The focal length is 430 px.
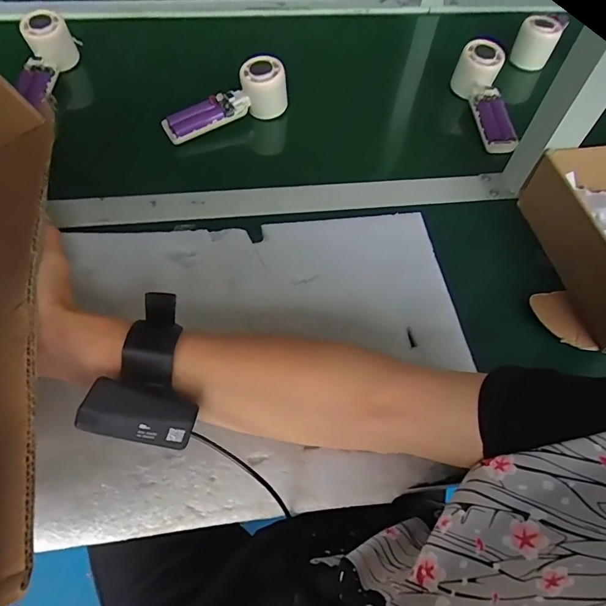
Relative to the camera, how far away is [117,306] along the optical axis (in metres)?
0.404

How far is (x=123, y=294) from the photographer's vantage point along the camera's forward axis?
0.411 metres

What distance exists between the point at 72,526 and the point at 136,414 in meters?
0.116

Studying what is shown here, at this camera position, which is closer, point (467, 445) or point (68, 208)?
point (467, 445)

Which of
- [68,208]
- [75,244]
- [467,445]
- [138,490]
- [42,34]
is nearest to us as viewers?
[467,445]

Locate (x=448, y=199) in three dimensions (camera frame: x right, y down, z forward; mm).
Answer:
(170, -120, 507)

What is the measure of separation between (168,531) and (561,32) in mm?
826

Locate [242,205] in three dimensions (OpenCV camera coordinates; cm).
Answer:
(-6.9, -11.1, 49.8)

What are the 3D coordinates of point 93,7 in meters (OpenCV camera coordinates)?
(-0.357, -0.504, 0.742)

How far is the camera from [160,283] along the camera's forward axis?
16.70 inches

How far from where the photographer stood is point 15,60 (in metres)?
0.676

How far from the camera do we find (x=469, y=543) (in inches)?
9.28

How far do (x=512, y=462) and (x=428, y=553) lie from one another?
69 millimetres

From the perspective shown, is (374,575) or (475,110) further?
(475,110)

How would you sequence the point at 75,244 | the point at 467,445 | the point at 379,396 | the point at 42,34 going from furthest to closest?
the point at 42,34, the point at 75,244, the point at 379,396, the point at 467,445

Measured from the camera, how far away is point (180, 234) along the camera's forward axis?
1.492 ft

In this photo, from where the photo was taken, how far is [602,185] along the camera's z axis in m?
0.501

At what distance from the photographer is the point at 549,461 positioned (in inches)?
8.89

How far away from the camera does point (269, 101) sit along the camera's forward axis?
0.565 meters

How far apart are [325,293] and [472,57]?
426 mm

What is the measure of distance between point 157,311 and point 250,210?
21.4cm
